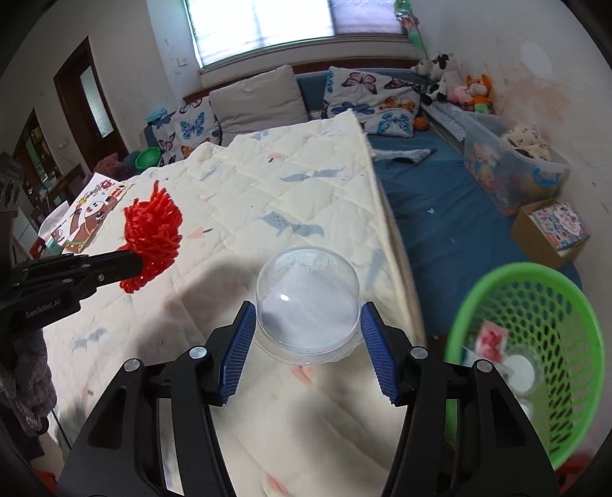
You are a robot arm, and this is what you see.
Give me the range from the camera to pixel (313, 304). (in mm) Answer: ~136mm.
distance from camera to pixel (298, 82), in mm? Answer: ~1243mm.
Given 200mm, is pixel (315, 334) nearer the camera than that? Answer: Yes.
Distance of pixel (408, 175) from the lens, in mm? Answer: ~826mm.
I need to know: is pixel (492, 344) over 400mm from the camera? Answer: No.
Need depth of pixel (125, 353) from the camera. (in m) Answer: ~0.178m.
